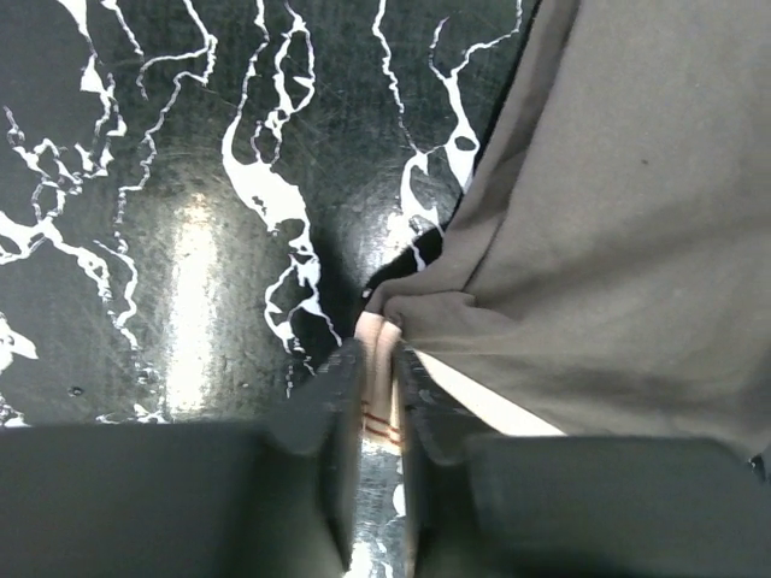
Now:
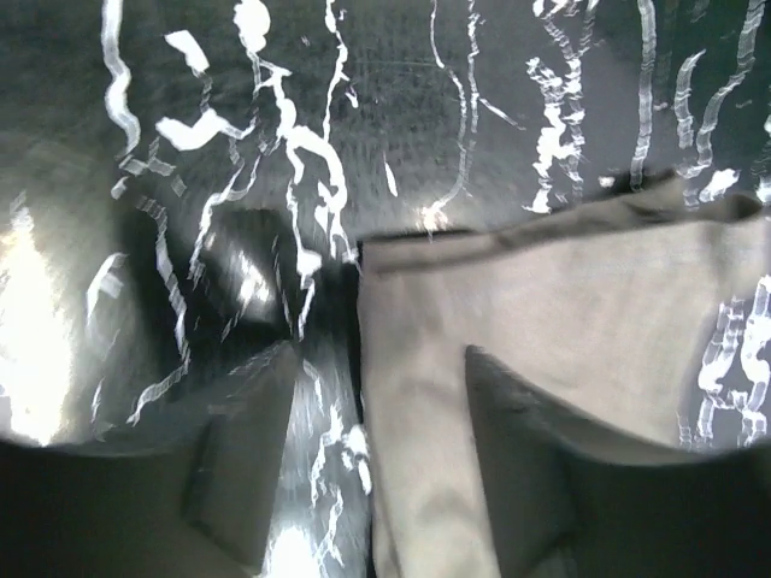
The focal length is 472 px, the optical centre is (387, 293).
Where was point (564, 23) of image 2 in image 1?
out of view
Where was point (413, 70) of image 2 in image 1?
out of view
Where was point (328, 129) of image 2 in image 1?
out of view
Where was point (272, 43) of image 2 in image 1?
out of view
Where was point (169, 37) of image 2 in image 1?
out of view
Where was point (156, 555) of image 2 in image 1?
on the gripper
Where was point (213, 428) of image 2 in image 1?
on the gripper
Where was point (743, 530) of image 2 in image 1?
on the gripper
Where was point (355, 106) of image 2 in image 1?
out of view
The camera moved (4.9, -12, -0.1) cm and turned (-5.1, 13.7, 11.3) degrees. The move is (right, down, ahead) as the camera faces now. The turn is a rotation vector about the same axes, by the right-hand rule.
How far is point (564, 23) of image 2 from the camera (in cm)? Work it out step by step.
In image 1: out of view, so can't triangulate
Depth ~ 17.4 cm
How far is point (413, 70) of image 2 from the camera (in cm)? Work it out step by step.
In image 1: out of view, so can't triangulate
Depth ~ 15.3 cm
